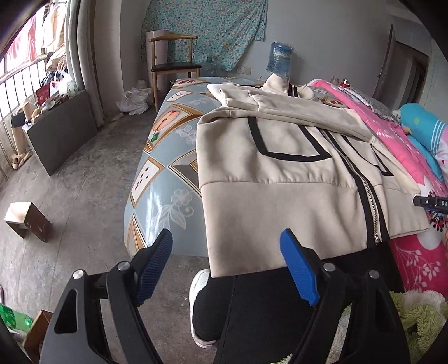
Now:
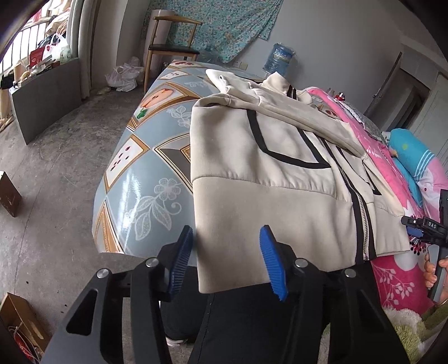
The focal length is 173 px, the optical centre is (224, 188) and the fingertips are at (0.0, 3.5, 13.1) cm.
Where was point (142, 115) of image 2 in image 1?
[155, 138]
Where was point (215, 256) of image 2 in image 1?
[223, 249]
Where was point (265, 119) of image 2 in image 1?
[265, 123]
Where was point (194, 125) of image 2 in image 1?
[199, 141]
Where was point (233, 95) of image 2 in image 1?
[233, 107]
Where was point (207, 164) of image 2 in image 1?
[211, 172]
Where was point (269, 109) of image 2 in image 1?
[269, 113]
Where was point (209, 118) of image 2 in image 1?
[211, 133]
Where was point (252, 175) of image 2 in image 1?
[251, 176]
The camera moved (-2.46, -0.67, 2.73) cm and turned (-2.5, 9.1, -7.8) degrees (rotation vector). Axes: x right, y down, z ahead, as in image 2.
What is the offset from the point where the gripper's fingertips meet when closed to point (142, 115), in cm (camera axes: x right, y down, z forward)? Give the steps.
In image 1: (155, 138)
Lens distortion: too large to triangulate
Estimated depth ~ 23.2 cm
Right of the camera ~ -12.9 cm
Down from the camera ~ -11.4 cm
From the fingertips = (right, down, depth) - fingertips = (-12.9, -11.4, 23.2) - (0.0, 3.5, 13.1) = (-12.9, -14.9, 10.1) cm
Is that point where the fingertips would close? no
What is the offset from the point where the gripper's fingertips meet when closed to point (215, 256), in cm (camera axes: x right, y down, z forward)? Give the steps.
In image 1: (223, 249)
Lens distortion: small
Without the rotation = (223, 249) rotated by (2.5, -9.1, 7.8) degrees = (188, 239)
Disparity in x = 188 - 215 = -27 px
Pixels from centre = 188 - 224 = -36 px
Depth = (focal length * move right - pixels from centre * move ahead) / disparity = (173 * (-2.46) - (-36) * 2.73) / (-27) = (-425.58 - (-98.28)) / (-27) = -327.3 / (-27) = 12.1 cm
Right of the camera ~ -0.6 cm
Down from the camera ~ 5.1 cm
From the fingertips = (right, down, depth) - fingertips = (-0.6, 5.1, 12.1) - (0.0, 3.5, 13.1) = (-0.6, 1.6, -1.0) cm
Is that point where the fingertips would close? maybe
